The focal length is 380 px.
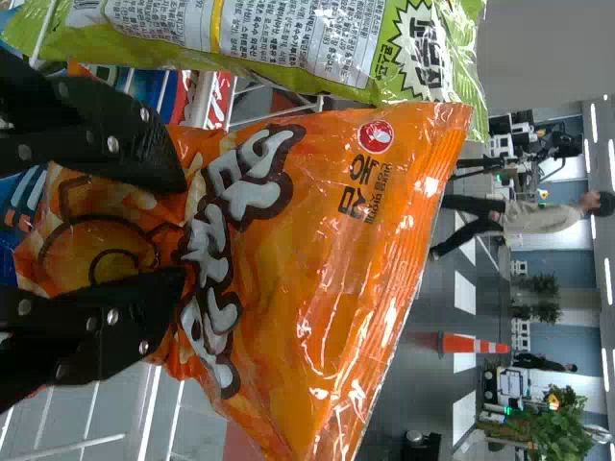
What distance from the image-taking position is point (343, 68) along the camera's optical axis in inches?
6.79

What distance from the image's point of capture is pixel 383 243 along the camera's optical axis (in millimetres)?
132

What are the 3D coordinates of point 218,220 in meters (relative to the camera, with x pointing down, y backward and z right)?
(-0.003, -0.138, -0.034)

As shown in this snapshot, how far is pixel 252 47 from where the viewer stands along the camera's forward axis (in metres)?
0.175

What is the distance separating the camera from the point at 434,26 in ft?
0.579

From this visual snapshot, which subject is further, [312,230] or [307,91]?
[307,91]

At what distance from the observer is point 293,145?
0.138m

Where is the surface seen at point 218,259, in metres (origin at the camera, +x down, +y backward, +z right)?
(0.011, -0.137, -0.034)

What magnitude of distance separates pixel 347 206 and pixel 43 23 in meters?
0.192

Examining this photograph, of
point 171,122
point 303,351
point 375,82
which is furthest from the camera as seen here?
point 171,122

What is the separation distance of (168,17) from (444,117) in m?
0.134

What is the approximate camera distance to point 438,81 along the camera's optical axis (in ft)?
0.567

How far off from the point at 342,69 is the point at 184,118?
0.152 meters

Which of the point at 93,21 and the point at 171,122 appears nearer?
the point at 93,21

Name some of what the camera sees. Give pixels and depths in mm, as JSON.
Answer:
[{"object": "orange bag", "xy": [317, 251], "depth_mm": 124}]

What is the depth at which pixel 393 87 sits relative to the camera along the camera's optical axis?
172 millimetres

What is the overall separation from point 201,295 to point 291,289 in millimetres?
39

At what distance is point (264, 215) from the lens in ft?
0.421
